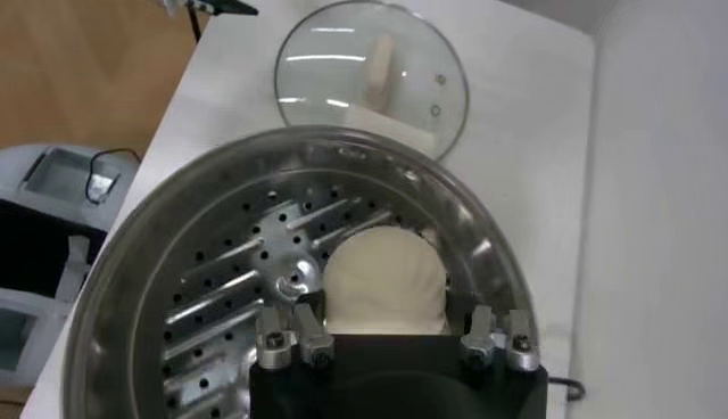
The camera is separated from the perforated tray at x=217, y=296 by 30 centimeters.
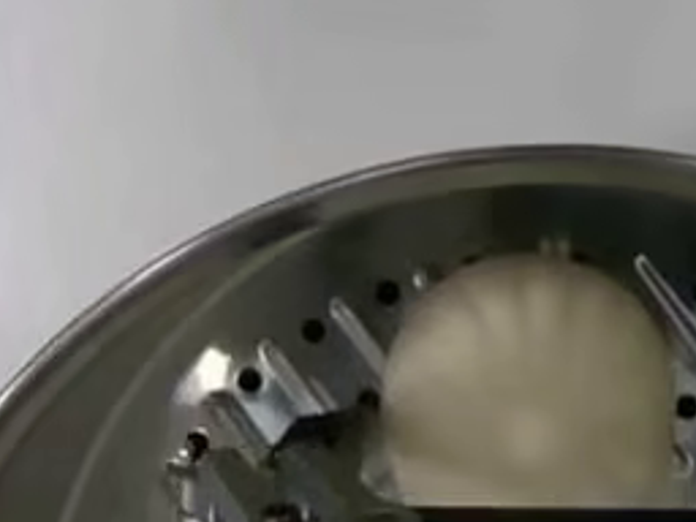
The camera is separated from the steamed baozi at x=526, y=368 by 20 centimeters.
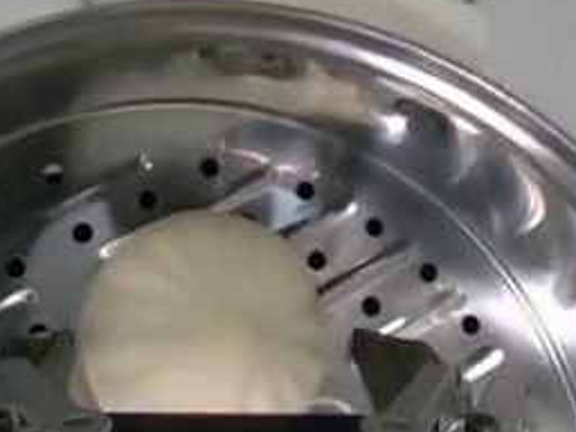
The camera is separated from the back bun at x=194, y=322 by 21 centimeters.
